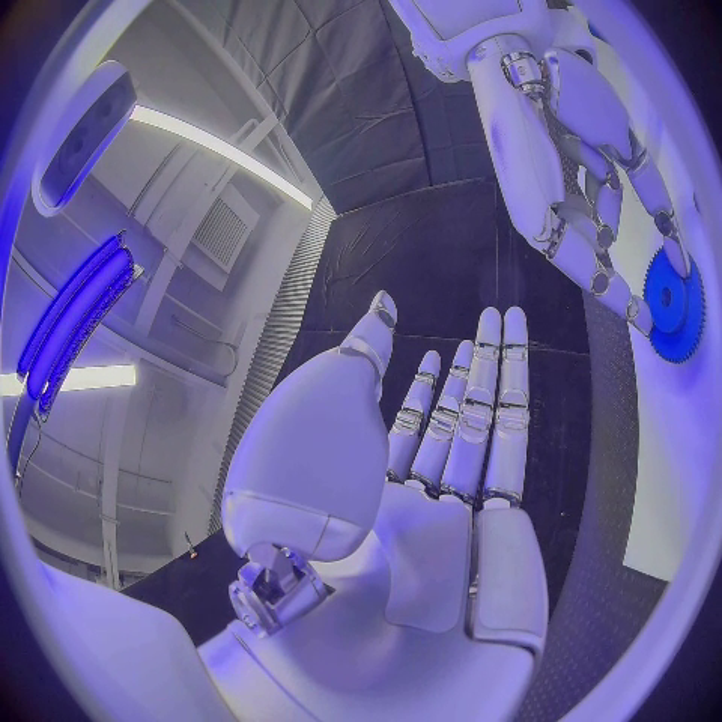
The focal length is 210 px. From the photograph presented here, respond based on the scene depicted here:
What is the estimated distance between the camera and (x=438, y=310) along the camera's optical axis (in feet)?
2.517

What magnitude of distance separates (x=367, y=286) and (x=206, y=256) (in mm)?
1741

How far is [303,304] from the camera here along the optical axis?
1456 mm

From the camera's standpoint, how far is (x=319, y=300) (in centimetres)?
125.2

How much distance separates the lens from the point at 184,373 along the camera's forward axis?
57.82 inches

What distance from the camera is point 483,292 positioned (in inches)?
26.64

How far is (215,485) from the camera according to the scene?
1492 mm

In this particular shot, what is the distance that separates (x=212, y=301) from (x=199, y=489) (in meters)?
1.461

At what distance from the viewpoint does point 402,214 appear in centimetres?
105.6

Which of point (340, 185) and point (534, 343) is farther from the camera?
point (340, 185)

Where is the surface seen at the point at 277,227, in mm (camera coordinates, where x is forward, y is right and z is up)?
(2003, -976, 1236)

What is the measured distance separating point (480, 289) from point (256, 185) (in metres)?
2.488

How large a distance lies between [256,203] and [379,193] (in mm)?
1624

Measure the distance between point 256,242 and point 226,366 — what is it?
3.611 feet

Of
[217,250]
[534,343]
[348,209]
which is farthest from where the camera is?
[217,250]

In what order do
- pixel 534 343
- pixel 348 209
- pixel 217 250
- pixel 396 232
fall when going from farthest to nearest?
1. pixel 217 250
2. pixel 348 209
3. pixel 396 232
4. pixel 534 343

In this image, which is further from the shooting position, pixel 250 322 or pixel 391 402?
pixel 250 322

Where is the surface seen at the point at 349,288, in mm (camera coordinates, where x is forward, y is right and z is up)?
(1114, -78, 341)

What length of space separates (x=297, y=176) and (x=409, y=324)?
2.312m

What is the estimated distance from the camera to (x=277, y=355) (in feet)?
4.782

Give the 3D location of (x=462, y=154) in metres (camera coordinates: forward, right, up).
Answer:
(0.771, 0.515, 0.874)

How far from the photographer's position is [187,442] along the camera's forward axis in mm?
1426

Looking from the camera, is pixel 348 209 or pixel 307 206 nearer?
pixel 348 209
